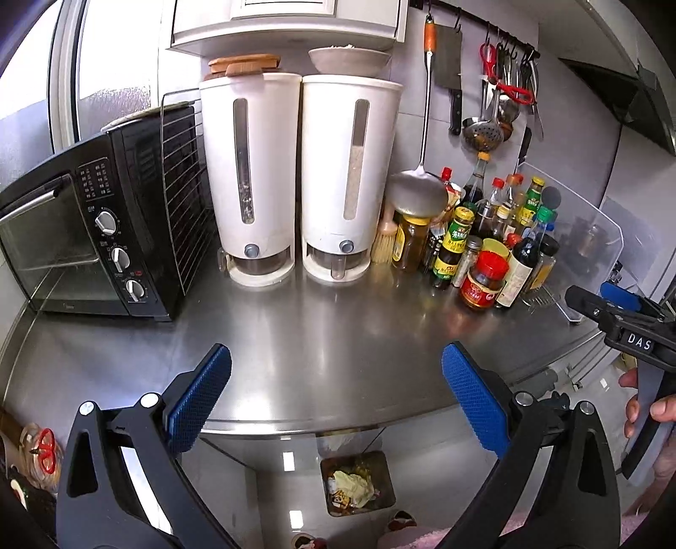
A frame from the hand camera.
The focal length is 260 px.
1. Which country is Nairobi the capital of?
Kenya
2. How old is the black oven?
I can't tell its age from the photo.
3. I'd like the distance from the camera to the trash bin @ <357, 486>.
59.2cm.
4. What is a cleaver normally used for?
It is normally used for chopping meat, bones and vegetables.
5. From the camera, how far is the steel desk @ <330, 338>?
42.8cm.
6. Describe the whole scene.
This is a kitchen with a shiny metal counter holding a black oven, two tall white dispensers and a cluster of sauce bottles and jars. Utensils hang from a rail on the wall, and an open bin with waste sits on the floor below. Gripper jaws with blue pads are in the foreground, and a hand holds a similar device at the right.
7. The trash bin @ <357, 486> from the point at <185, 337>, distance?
66.1cm.
